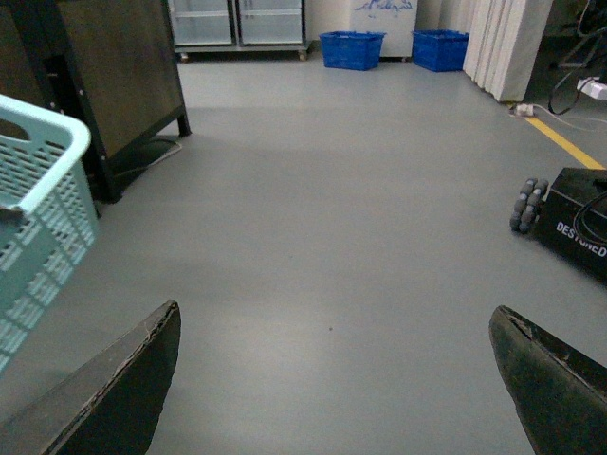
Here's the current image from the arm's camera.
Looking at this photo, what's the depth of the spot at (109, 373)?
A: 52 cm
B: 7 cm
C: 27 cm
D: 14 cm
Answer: B: 7 cm
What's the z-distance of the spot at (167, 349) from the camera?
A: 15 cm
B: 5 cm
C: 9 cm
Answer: C: 9 cm
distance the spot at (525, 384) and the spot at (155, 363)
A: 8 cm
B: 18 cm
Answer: A: 8 cm
